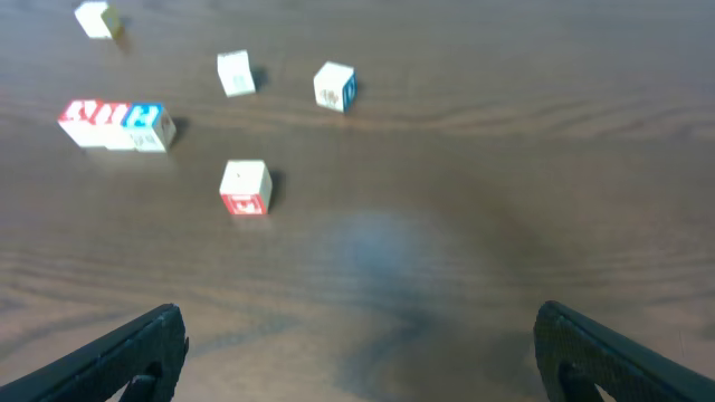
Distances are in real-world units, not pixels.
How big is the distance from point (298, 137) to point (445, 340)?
0.703 feet

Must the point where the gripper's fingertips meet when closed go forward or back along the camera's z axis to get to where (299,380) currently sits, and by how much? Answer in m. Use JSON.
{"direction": "forward", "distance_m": 0.124}

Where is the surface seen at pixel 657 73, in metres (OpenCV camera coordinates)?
(0.324, -0.134, 0.383)

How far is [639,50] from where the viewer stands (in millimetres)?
407

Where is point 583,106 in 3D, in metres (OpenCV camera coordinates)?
(0.226, -0.091, 0.354)

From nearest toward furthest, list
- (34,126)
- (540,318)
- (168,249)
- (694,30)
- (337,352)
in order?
(540,318)
(337,352)
(168,249)
(34,126)
(694,30)

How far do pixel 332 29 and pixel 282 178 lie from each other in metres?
0.242

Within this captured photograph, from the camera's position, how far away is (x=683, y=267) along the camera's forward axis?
0.253 m

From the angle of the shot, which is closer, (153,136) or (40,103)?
(153,136)

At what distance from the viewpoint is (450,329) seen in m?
0.233

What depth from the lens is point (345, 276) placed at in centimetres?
25.7

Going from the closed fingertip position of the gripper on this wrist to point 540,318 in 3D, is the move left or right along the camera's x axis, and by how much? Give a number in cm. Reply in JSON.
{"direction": "right", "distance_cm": 4.8}

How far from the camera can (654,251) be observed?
0.856ft

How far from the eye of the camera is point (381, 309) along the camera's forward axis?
243mm

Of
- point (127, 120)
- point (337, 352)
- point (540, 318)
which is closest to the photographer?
point (540, 318)

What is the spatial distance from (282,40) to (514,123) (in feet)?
0.937

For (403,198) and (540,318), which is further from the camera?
(403,198)

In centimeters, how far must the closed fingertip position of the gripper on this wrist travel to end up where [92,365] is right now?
5.6

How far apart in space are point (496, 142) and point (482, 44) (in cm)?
16.3

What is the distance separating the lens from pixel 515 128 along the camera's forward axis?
0.339m

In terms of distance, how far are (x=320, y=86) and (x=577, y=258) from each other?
0.261 meters

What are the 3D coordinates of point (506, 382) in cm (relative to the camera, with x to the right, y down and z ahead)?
(9.1, 11.0, 21.4)

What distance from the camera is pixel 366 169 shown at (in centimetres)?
31.5

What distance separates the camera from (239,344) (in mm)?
232

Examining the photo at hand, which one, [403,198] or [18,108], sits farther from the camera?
[18,108]

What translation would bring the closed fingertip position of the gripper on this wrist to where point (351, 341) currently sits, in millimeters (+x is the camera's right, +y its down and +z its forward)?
(-2, 56, 137)

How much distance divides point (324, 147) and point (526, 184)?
17.7 cm
